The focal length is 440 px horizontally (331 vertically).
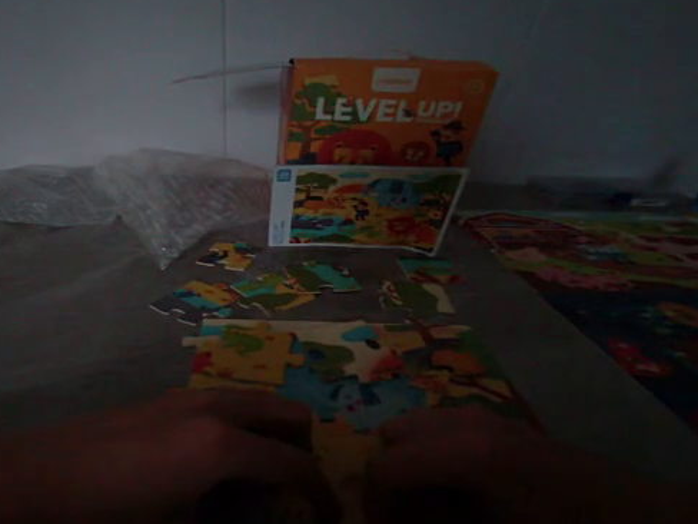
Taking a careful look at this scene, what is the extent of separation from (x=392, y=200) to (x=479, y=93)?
16.4cm

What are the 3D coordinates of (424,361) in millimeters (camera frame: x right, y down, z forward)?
(48, 87, 319)

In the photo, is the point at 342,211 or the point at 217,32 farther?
the point at 217,32

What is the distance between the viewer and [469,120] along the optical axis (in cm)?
47.1

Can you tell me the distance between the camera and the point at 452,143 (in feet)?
1.59

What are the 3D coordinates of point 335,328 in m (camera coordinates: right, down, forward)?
(-0.011, 0.065, 0.340)

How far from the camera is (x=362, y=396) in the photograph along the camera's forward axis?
0.28 m

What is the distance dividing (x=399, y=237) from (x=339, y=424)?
0.28 meters

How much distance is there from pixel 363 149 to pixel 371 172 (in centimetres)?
6.9

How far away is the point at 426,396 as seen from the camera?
0.29 m

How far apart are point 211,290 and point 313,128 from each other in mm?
240

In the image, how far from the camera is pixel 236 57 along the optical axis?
57.0 cm

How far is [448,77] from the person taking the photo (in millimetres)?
438

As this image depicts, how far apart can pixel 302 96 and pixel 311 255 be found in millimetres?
208

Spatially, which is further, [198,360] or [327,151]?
[327,151]

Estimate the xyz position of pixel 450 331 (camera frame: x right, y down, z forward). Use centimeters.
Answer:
(7.3, 6.7, 35.5)

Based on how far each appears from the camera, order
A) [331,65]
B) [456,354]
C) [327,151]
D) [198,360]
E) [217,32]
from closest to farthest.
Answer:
[198,360] → [456,354] → [331,65] → [327,151] → [217,32]

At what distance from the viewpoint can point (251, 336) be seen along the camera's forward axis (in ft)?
1.04

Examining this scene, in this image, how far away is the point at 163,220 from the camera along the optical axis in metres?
0.41

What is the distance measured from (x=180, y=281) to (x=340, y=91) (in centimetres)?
28.5

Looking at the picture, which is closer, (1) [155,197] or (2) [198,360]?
(2) [198,360]

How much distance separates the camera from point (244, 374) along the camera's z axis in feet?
0.93

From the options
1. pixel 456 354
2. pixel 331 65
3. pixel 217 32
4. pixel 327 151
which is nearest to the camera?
pixel 456 354
